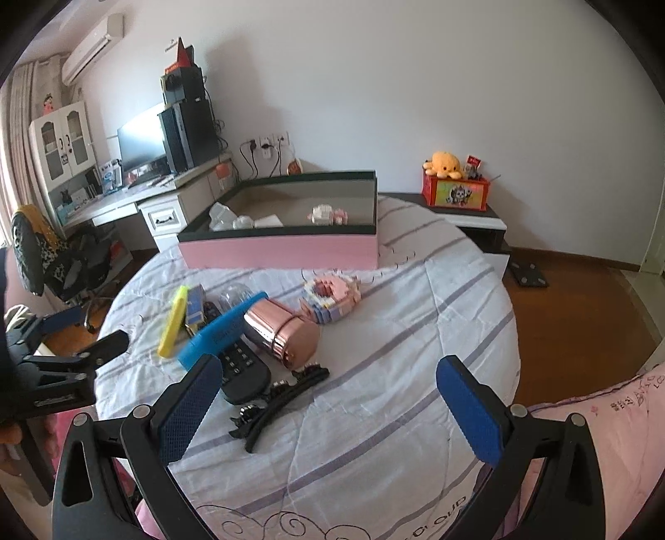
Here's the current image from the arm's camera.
End to end, the rose-gold cylinder @ (x=289, y=336) spans about 2.6in.
The monitor @ (x=139, y=137) appears at a camera distance of 43.5in.
The rose-gold cylinder @ (x=289, y=336) has a width of 1.5in.
In camera coordinates, the rose-gold cylinder @ (x=289, y=336) has a depth of 7.4in.
